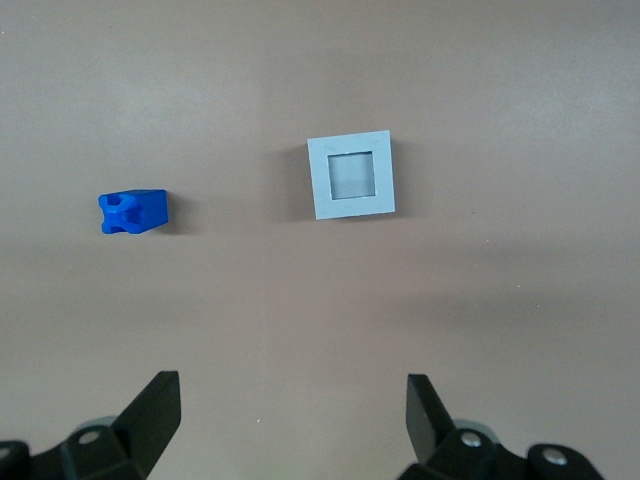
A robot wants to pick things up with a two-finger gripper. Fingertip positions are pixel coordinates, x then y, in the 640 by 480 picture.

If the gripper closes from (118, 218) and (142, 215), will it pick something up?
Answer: No

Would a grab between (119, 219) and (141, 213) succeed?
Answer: No

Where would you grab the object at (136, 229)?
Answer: [[125, 238], [135, 184]]

